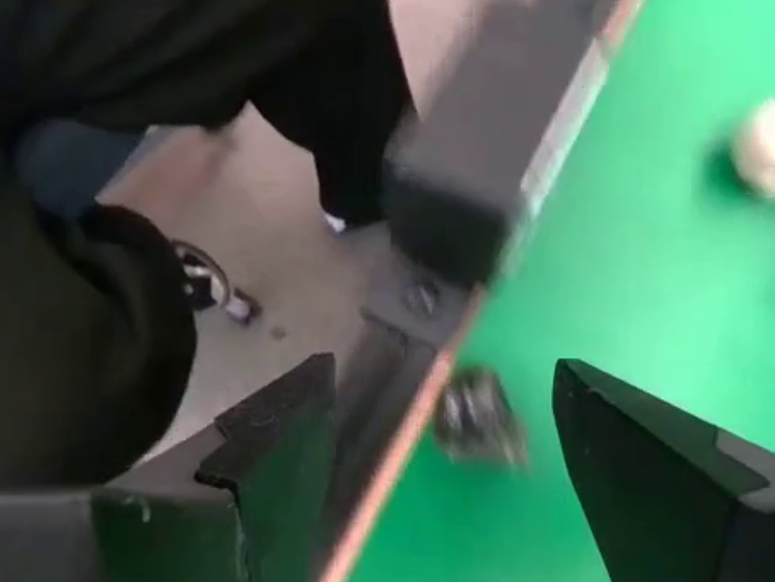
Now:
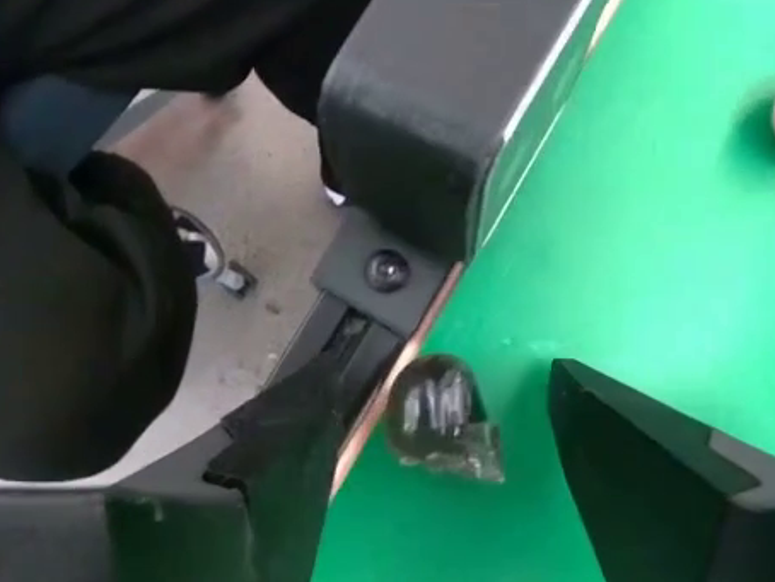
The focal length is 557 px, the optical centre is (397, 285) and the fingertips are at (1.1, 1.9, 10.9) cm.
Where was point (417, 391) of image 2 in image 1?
[457, 396]
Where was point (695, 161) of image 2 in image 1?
[669, 192]
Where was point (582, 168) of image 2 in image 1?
[578, 201]
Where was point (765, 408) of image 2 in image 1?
[745, 403]
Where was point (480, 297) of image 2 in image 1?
[501, 315]
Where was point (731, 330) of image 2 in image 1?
[712, 337]
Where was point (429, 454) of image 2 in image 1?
[469, 447]
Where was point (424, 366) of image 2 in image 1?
[460, 375]
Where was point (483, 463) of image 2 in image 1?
[515, 453]
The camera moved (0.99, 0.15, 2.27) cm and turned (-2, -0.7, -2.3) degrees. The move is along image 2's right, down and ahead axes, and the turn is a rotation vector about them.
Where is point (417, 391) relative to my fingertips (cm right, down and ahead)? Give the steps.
Match in image 1: (457, 396)
Lens distortion: small
Corrected for the turn = (457, 396) rotated by (2, 0.7, 2.3) degrees = (459, 378)
Shift in x = 459 - 417 = 42 px
Pixels from centre = 459 - 397 = 62 px
Depth = (focal length * move right - pixels from centre * move ahead) / shift = (557 * 0.99 - 62 * 2.27) / 42 = (551.43 - 140.74) / 42 = 410.69 / 42 = 9.8 cm
Right of the camera = (x - centre x) * depth / focal length = (417 - 397) * 9.8 / 557 = 0.4 cm
Down from the camera = (y - centre y) * depth / focal length = (391 - 285) * 9.8 / 557 = 1.9 cm
From the fingertips = (right, down, depth) - fingertips = (0.4, 1.9, 9.8) - (1.1, 1.9, 10.9) = (-0.7, 0.0, -1.1) cm
Would closing now pinch that exact spot? yes
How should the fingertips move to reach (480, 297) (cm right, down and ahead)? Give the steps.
Match in image 1: (501, 315)
Lens distortion: small
Corrected for the turn = (501, 315) rotated by (2, 0.7, 2.3) degrees = (507, 300)
Shift in x = 507 - 480 = 27 px
Pixels from centre = 507 - 397 = 110 px
Depth = (focal length * move right - pixels from centre * move ahead) / shift = (557 * 0.99 - 110 * 2.27) / 27 = (551.43 - 249.7) / 27 = 301.73 / 27 = 11.2 cm
Right of the camera = (x - centre x) * depth / focal length = (480 - 397) * 11.2 / 557 = 1.7 cm
Down from the camera = (y - centre y) * depth / focal length = (297 - 285) * 11.2 / 557 = 0.2 cm
From the fingertips = (right, down, depth) - fingertips = (1.7, 0.2, 11.2) - (1.1, 1.9, 10.9) = (0.6, -1.7, 0.3) cm
Would closing now pinch that exact spot? maybe
